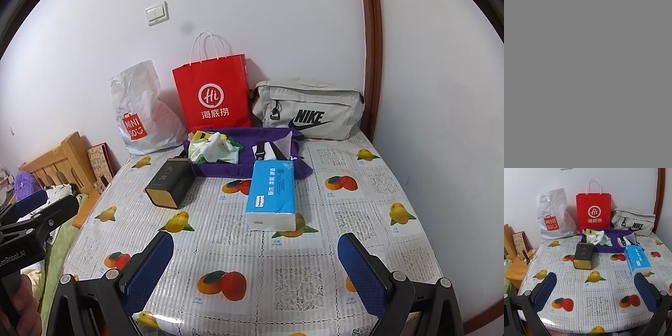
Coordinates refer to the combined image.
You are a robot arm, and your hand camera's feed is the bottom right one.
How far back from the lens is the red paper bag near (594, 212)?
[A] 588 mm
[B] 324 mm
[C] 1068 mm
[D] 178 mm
[A] 588 mm
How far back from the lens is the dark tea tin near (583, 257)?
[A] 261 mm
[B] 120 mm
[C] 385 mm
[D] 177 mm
[C] 385 mm
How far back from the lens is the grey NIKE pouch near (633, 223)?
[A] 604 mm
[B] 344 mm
[A] 604 mm
